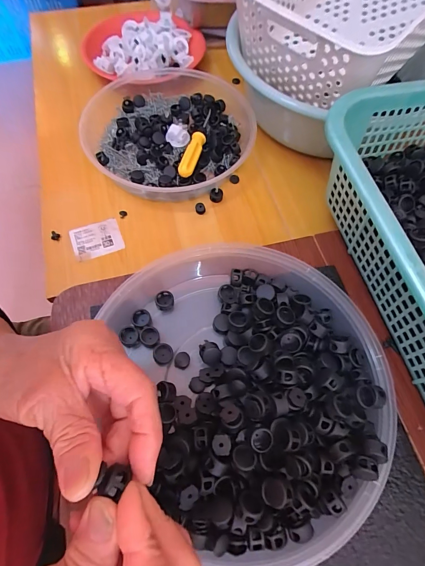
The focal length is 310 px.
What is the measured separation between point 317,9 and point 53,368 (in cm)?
59.6

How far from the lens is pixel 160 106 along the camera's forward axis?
0.478 metres

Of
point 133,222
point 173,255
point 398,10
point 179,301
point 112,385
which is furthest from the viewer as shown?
point 398,10

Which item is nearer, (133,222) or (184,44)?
(133,222)

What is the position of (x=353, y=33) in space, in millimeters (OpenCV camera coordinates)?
(197, -350, 458)

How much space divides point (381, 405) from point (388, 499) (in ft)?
0.247

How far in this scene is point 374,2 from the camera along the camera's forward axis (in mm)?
463

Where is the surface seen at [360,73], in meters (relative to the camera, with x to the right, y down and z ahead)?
(0.156, -0.223, 0.346)

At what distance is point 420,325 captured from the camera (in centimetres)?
24.9

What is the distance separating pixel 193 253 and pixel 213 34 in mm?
495

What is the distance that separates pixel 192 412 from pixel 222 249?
5.49 inches

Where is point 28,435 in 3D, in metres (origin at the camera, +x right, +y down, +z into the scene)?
(-0.191, 0.158, 0.309)

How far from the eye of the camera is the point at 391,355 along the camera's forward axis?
11.67 inches

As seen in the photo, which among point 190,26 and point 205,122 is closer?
point 205,122

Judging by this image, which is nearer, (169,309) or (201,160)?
(169,309)

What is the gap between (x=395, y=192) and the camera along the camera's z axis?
12.53 inches

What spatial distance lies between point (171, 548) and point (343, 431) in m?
0.139

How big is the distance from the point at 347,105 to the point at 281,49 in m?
0.148

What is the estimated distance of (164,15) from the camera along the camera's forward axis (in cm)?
54.3

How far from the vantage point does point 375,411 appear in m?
0.235

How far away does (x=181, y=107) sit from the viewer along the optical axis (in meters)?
0.476

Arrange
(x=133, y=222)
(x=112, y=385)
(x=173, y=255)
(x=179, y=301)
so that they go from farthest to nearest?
(x=133, y=222) > (x=179, y=301) > (x=173, y=255) > (x=112, y=385)

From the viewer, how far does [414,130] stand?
0.354 m
